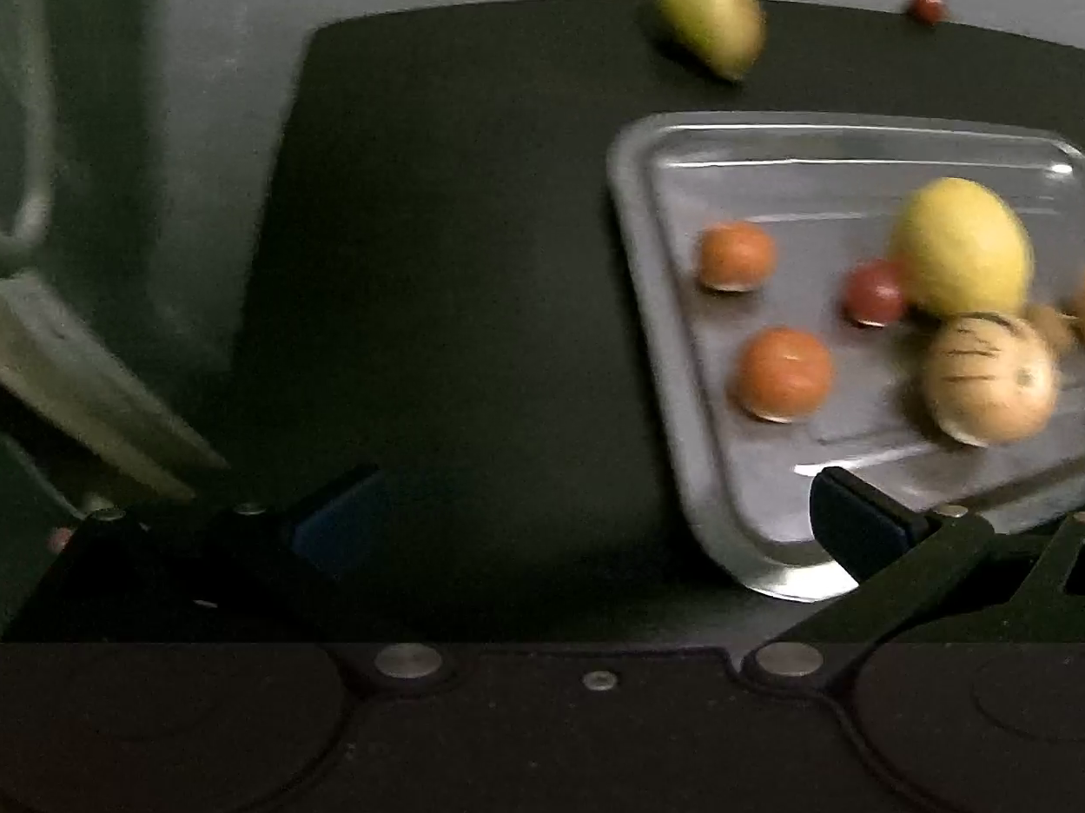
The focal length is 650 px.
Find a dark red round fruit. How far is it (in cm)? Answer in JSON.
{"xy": [875, 300], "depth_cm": 24.3}
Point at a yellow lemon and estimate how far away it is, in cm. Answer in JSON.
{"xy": [962, 249], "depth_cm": 22.4}
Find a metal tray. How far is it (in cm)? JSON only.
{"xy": [826, 182], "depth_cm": 27.8}
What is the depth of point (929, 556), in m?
0.080
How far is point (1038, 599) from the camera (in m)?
0.061
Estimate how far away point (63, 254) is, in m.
0.394
